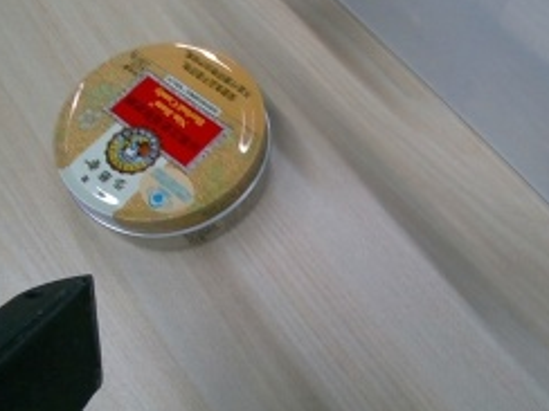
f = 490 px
To grasp the round tin, the gripper must open about 7 cm.
